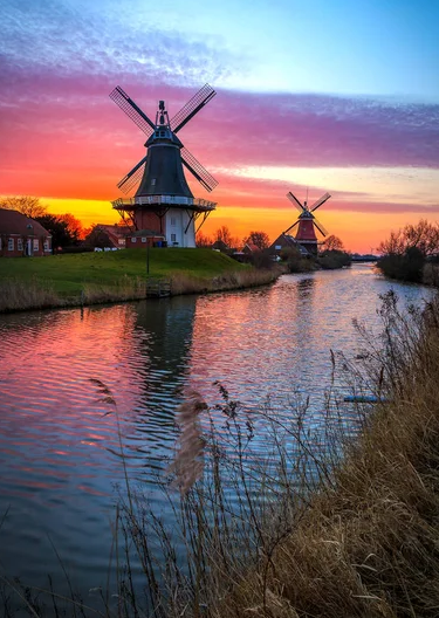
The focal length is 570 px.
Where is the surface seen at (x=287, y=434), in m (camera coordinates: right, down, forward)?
(0.96, 1.78, 8.10)

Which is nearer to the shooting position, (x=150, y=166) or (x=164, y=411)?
(x=164, y=411)

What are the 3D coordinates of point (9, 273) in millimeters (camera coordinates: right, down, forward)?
(-13555, -2310, 37035)

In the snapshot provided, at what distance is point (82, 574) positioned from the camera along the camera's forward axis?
4802mm

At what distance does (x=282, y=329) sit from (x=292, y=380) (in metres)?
8.86

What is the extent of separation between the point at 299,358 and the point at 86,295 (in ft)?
55.1

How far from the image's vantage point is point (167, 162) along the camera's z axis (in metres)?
57.0

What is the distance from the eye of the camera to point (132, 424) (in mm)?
9357

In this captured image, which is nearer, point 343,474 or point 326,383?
point 343,474

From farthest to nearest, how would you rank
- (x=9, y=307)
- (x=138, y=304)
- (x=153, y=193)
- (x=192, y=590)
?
(x=153, y=193), (x=138, y=304), (x=9, y=307), (x=192, y=590)

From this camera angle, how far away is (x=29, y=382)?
12570 millimetres

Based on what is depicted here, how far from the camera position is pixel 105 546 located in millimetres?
5334

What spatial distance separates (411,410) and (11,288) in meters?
23.2

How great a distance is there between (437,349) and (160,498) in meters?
3.68

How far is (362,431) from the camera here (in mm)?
5694

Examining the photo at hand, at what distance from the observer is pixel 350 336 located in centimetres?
1827

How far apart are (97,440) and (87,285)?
970 inches

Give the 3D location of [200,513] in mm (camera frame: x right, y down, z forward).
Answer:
(-101, 1106, 3101)

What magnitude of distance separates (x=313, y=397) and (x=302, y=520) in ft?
22.7

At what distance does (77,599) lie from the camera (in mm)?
4334

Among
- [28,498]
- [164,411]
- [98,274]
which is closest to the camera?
[28,498]

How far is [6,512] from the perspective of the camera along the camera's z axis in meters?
5.77

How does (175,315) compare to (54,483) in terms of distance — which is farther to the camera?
(175,315)
